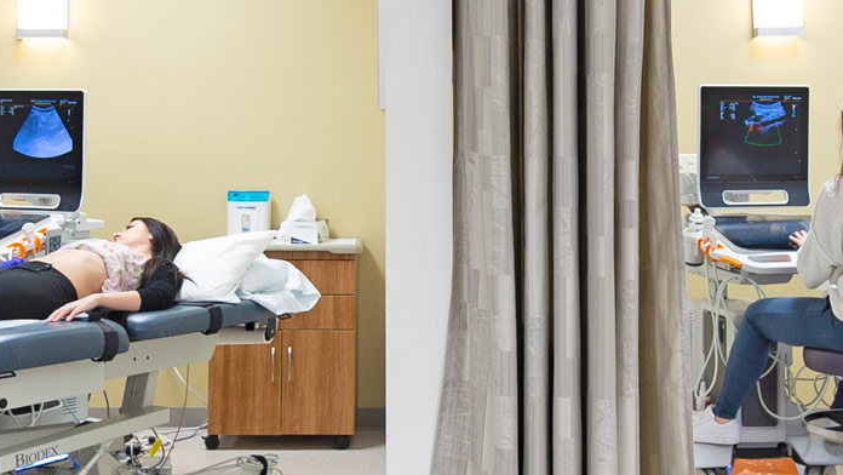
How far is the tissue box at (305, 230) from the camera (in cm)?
431.6
